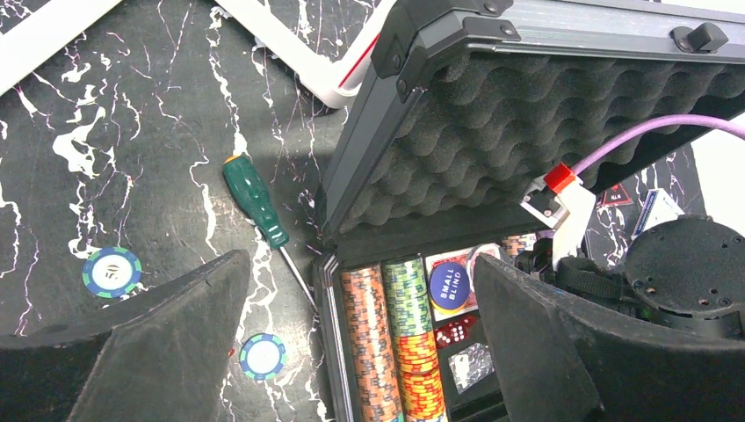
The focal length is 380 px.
> How far in the gripper's pointing direction does the green-handled screwdriver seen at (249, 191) lie beyond the fingertips?
about 14.1 cm
> My fingers vs the green-handled screwdriver: how far apart, left to right?
left by 9.6 cm
> Measure the sideways offset of the round blue plastic disc seen at (448, 280) from the jaws.
right by 8.5 cm
